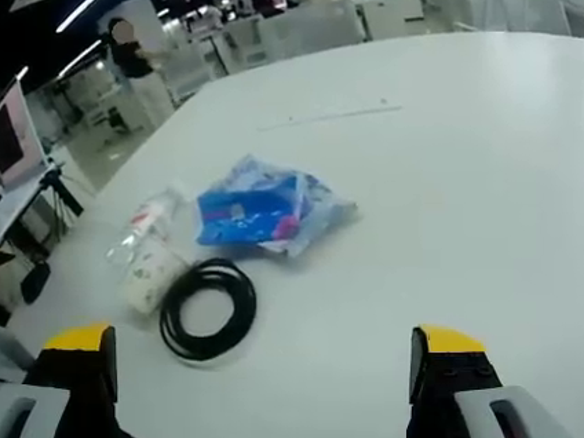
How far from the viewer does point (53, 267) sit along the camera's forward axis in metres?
0.45

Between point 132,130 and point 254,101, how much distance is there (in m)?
3.93

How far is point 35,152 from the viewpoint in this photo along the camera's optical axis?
1.483 feet

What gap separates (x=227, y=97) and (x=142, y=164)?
35.8cm

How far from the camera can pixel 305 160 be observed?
0.45 m

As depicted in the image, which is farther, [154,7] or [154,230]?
[154,7]

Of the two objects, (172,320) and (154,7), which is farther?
(154,7)

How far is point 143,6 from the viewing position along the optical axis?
3753 mm

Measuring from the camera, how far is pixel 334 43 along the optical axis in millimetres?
1089

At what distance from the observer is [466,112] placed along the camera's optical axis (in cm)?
41.6

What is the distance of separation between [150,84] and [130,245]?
3.04 m

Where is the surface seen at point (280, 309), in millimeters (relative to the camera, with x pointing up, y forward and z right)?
(-88, 274, -10)

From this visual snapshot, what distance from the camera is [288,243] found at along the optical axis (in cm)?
29.5

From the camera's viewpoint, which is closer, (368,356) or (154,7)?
(368,356)

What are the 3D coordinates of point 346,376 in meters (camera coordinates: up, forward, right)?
(-0.128, 0.209, 0.047)

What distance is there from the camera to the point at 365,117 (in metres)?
0.49

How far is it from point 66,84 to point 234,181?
5.58 m

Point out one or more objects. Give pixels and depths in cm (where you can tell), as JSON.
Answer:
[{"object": "cup", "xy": [145, 287], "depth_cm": 28.0}, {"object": "bag", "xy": [269, 208], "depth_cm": 34.5}, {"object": "cable", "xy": [208, 309]}, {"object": "bottle", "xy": [145, 222], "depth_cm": 36.8}]
